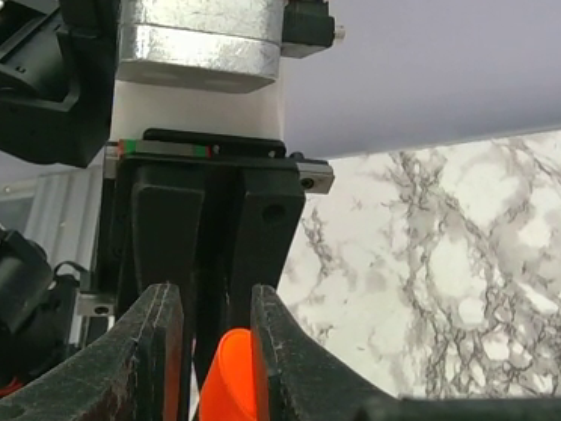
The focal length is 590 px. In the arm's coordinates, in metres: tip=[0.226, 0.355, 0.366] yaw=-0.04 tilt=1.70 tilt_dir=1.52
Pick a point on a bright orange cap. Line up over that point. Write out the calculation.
Bright orange cap: at (226, 402)
Spot straight below the gripper: below the picture
Error right in the picture ≈ 0.002 m
Error up in the picture ≈ -0.020 m (measured in the arm's xy plane; from this camera angle, the point appears above the landing spot)
Picture right, in the arm's axes = (cos(yaw), sin(yaw)) = (cos(-0.04), sin(-0.04)) = (0.999, -0.040)
Picture up, in the arm's axes = (-sin(yaw), cos(yaw)) = (0.040, 0.999)
Move = error right × picture right + error up × picture up = 0.002 × (0.999, -0.040) + (-0.020) × (0.040, 0.999) = (0.001, -0.020) m
Target = tip + move = (0.226, 0.355) + (0.001, -0.020) = (0.227, 0.335) m
Distance to move = √(0.001² + (-0.020)²) = 0.02002 m
Lined up before moving (within 0.02 m)? 0.02002 ≥ 0.02, so no
